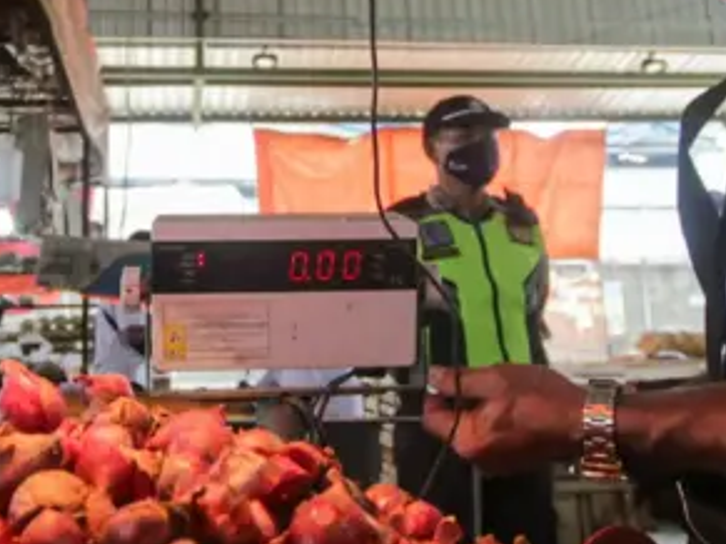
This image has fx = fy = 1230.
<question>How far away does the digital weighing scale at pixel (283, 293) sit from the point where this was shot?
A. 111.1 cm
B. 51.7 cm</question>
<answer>A</answer>
